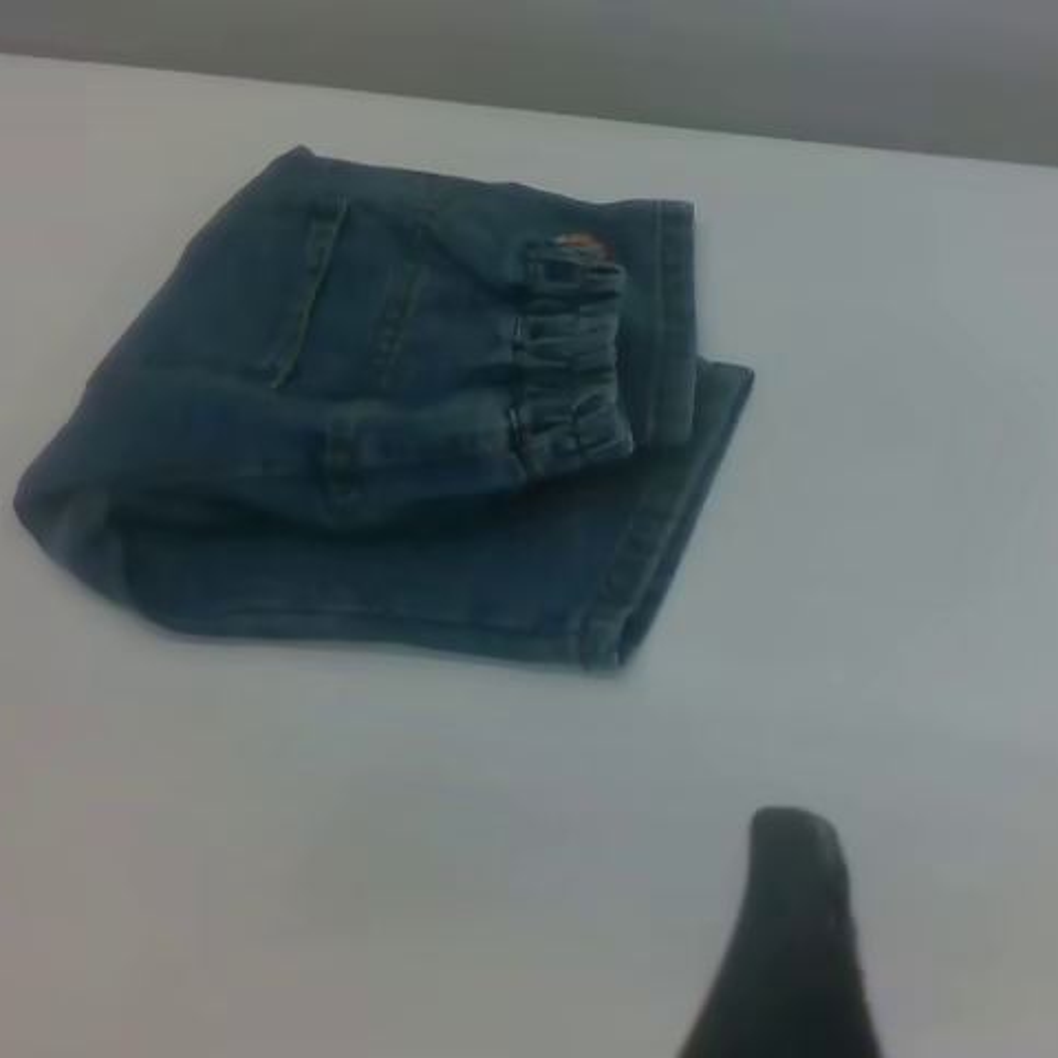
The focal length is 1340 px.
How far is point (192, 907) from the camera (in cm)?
45.8
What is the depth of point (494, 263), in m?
0.593
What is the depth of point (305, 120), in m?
0.775
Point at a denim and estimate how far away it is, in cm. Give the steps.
Location: (413, 406)
Opposite edges: (97, 369), (718, 458)
Apparent span = √((718 − 97)² + (458 − 369)²) = 627 px
Physical span ≈ 27.2 cm
Depth = focal length × physical span / apparent span = 1340 × 27.2 / 627 = 58.1 cm
